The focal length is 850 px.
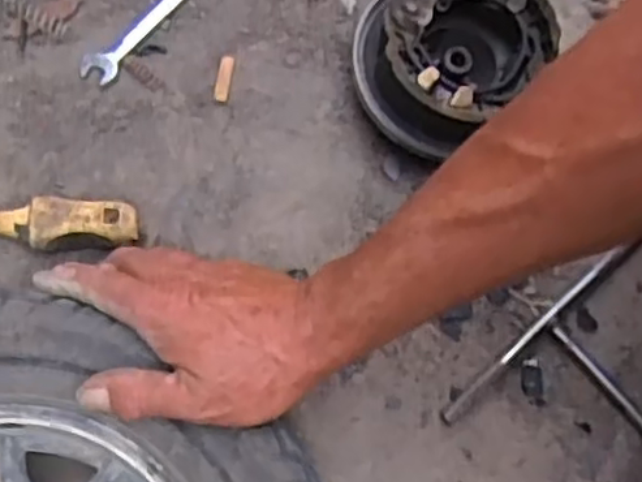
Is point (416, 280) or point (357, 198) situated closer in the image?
point (416, 280)

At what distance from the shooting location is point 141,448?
1.403 ft

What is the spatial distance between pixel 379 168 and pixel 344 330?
0.198 meters

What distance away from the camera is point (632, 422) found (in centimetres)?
55.0

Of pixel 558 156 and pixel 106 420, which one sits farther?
pixel 106 420

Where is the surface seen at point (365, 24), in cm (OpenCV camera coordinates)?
(2.5, -13.8, 56.9)

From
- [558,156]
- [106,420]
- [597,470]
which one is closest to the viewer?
[558,156]

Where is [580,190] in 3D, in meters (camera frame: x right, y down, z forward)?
(0.099, -0.019, 0.357)

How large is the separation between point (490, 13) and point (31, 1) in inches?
11.87

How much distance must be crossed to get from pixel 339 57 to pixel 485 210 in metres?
0.257

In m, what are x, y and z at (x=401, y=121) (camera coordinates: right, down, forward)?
(0.046, -0.072, 0.545)

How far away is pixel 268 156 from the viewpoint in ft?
1.857

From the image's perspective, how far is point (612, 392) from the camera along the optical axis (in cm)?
55.2

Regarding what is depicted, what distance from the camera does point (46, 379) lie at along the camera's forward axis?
16.79 inches

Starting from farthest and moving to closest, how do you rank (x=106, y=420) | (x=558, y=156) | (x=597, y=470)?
(x=597, y=470) → (x=106, y=420) → (x=558, y=156)

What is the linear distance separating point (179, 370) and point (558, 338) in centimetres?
25.1

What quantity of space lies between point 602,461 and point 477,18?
0.283m

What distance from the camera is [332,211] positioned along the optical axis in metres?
0.565

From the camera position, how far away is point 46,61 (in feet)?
1.866

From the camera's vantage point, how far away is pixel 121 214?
0.508 metres

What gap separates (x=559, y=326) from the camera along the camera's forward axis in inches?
21.66

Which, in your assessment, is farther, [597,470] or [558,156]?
[597,470]

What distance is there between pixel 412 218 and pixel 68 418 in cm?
20.4
